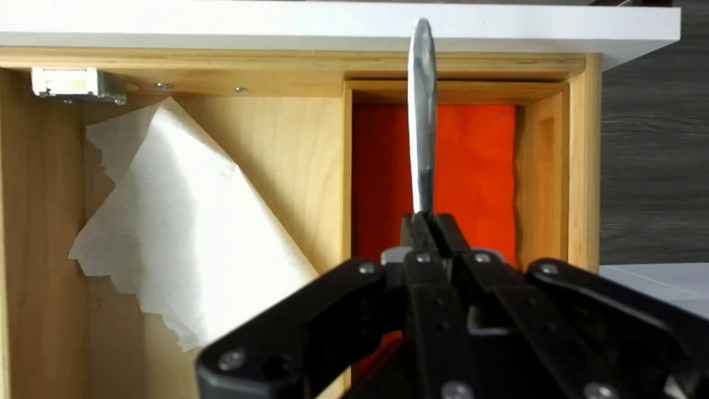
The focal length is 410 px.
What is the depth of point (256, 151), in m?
0.327
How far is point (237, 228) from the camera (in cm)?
31.9
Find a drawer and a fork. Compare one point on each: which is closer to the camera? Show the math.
Drawer: at (585, 167), depth ≈ 25.9 cm
Fork: at (422, 111), depth ≈ 15.9 cm
Compare the depths: 15.9 < 25.9
Closer to the camera: fork
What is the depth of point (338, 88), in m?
0.298
